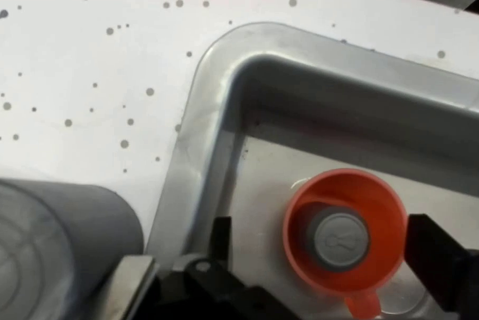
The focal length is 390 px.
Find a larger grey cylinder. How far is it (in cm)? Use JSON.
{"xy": [20, 275], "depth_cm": 9.3}
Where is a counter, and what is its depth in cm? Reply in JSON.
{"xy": [78, 96], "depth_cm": 15.1}
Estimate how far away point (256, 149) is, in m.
0.219
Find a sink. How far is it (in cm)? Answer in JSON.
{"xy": [447, 87], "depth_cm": 15.1}
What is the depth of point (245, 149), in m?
0.218
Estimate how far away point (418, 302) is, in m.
0.208
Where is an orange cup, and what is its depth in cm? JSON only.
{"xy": [384, 221], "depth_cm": 17.8}
